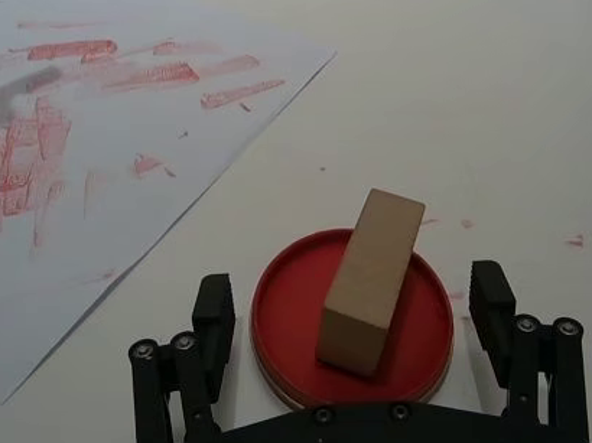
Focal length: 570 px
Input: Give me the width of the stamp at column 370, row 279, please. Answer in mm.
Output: That'd be about 18mm.
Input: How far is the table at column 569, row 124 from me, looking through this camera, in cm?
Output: It's roughly 27.4cm from the lens.
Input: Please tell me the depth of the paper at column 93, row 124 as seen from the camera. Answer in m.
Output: I'd estimate 0.241m.
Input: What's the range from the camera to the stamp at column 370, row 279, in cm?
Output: Its depth is about 14.9cm.
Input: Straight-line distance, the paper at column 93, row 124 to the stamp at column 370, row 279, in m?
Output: Close to 0.152m.
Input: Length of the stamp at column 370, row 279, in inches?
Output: around 2.0in
